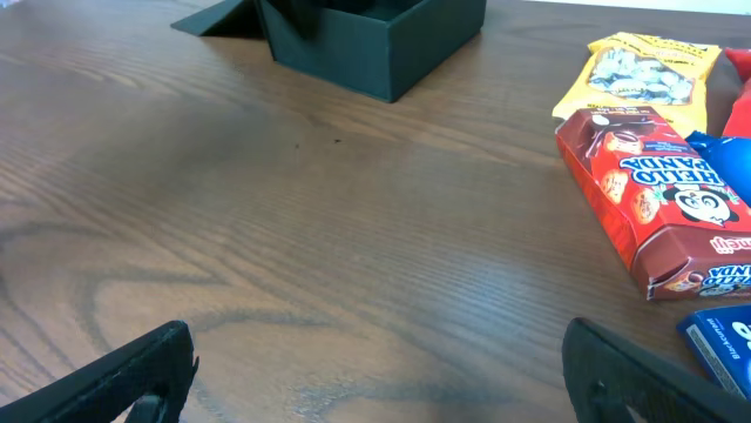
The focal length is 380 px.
what move, relative to the hand itself, reaches the red glossy biscuit-treat packet seen at [739, 122]
A: left: 27.9 cm, then up: 1.2 cm, then forward: 22.0 cm
B: right: 27.9 cm, then up: 1.2 cm, then forward: 22.0 cm
-> B
How far am I from the blue packet seen at [716, 329], measured at the fingertips?
A: 14.1 cm
B: 7.2 cm
C: 10.1 cm
D: 19.8 cm
-> D
